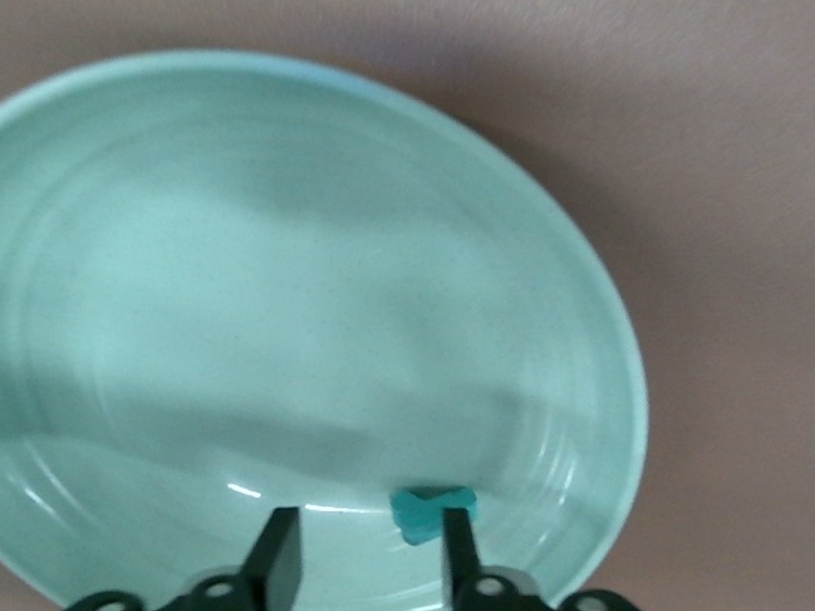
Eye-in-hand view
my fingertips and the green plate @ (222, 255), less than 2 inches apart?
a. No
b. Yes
a
